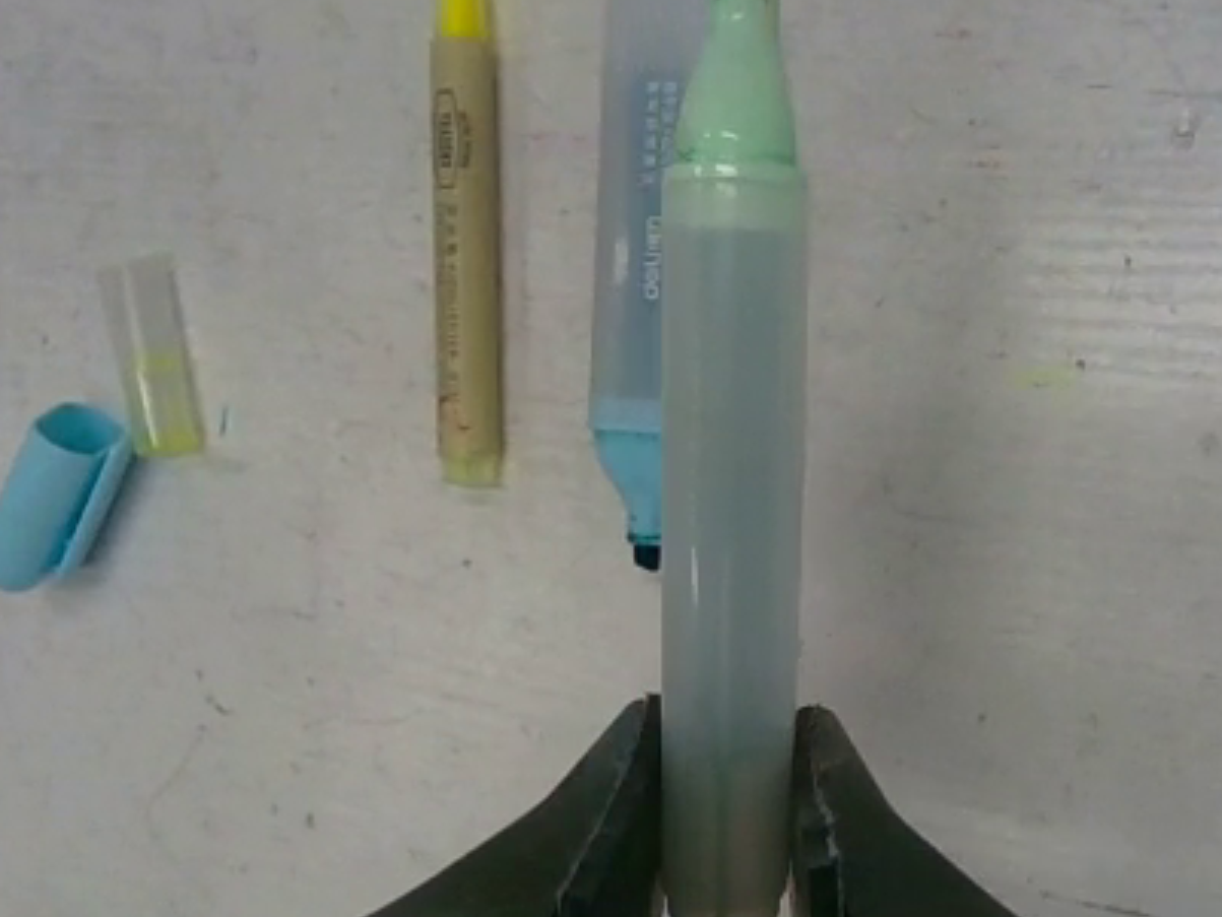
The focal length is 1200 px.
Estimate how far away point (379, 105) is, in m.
0.23
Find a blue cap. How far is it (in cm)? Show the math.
Pixel: (68, 470)
Opposite edges: (12, 589), (97, 410)
Span in the image = √((97 − 12)² + (589 − 410)²) = 198 px
True span ≈ 4.3 cm
Depth = focal length × true span / span in the image = 1200 × 4.3 / 198 = 26.1 cm
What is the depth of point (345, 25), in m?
0.23
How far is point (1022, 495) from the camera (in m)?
0.20
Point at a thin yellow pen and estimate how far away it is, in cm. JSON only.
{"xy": [461, 35], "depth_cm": 21.4}
